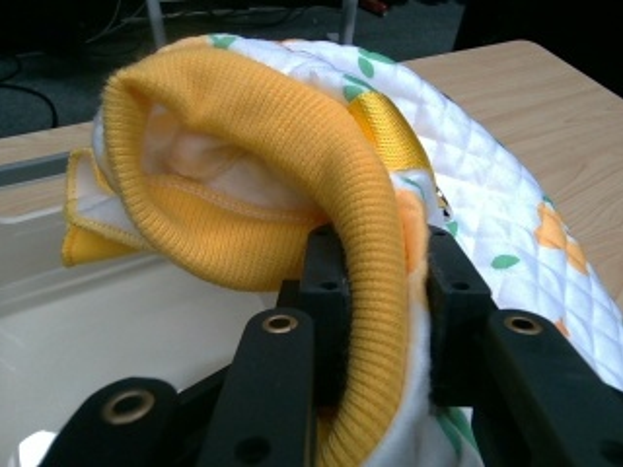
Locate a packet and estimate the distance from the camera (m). not in the image
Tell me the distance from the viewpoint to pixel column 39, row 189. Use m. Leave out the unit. 0.274
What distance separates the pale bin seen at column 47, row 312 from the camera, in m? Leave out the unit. 0.270
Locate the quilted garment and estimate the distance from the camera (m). column 507, row 205, 0.144 metres
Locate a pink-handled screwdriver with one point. not in this picture
